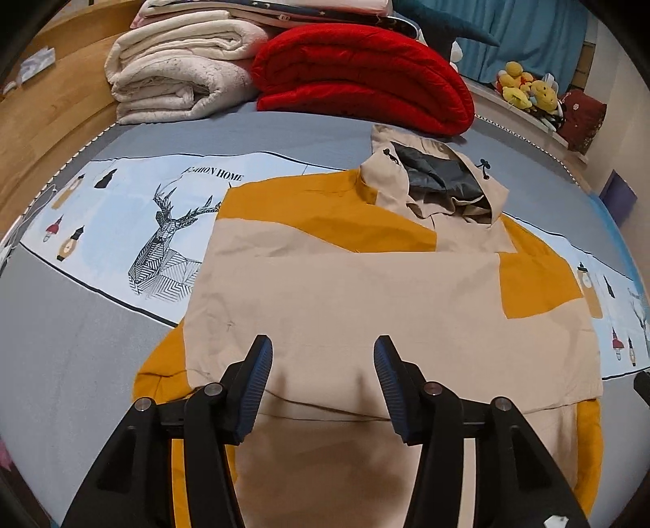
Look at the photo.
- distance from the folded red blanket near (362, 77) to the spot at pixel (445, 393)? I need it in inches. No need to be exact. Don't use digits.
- Twenty-five inches.
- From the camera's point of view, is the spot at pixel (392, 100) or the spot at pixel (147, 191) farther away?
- The spot at pixel (392, 100).
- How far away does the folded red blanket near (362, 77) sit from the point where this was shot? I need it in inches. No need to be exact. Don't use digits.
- Seventeen inches.
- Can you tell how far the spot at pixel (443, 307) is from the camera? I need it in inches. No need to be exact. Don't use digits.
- Nine inches.
